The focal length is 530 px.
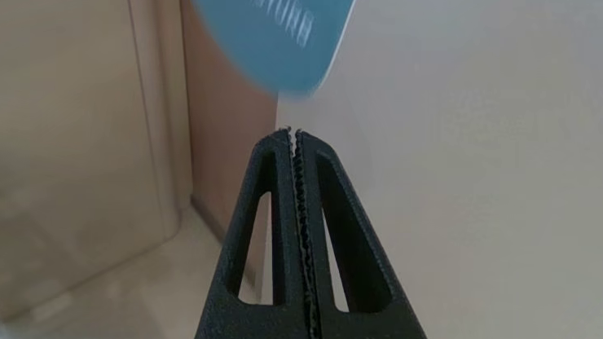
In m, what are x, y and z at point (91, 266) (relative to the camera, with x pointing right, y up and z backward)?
(-0.430, -0.198, -1.030)

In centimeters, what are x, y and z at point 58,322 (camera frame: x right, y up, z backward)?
(-47.5, -29.9, -97.3)

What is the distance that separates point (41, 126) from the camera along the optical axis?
2.555ft

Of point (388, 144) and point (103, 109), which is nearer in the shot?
point (388, 144)

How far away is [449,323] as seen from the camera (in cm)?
59.4

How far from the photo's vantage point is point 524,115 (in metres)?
0.410

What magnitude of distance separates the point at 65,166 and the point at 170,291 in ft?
1.077

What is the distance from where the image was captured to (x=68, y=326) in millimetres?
968

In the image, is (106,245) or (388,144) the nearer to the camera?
(388,144)

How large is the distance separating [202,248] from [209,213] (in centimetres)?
8.1

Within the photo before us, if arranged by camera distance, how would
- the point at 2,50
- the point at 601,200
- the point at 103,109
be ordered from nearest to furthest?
the point at 601,200 < the point at 2,50 < the point at 103,109

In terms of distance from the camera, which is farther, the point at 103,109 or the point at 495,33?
the point at 103,109

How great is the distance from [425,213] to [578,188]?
16.7cm

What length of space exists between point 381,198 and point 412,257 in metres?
0.072

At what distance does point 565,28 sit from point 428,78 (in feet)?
0.412

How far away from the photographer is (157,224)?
3.535ft

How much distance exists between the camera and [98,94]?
81.6 centimetres

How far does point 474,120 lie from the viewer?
0.447 m

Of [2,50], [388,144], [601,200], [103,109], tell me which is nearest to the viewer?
[601,200]

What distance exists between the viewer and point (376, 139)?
0.559 metres

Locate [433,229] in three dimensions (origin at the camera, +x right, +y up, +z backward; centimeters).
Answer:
(13.1, -6.1, -54.7)

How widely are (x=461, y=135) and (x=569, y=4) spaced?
0.462 feet

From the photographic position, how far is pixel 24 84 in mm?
723
